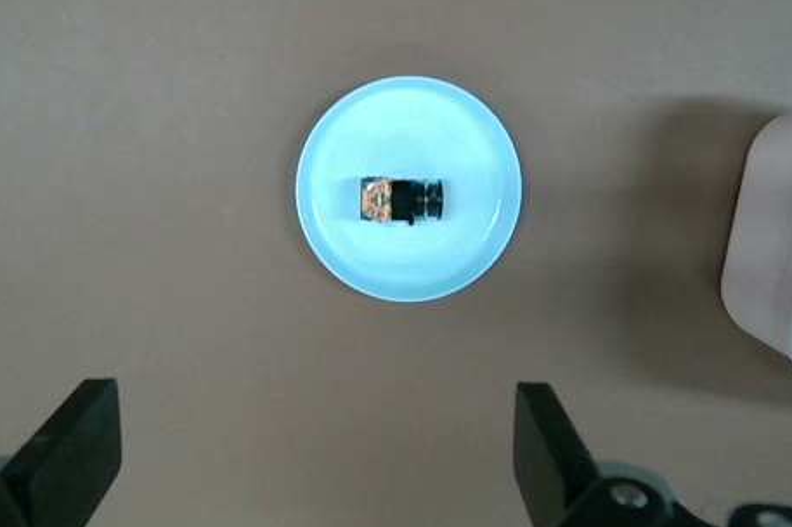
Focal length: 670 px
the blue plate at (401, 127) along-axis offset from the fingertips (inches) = 16.0
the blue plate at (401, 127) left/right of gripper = right
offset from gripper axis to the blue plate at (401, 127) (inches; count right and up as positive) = 1.8, 2.3
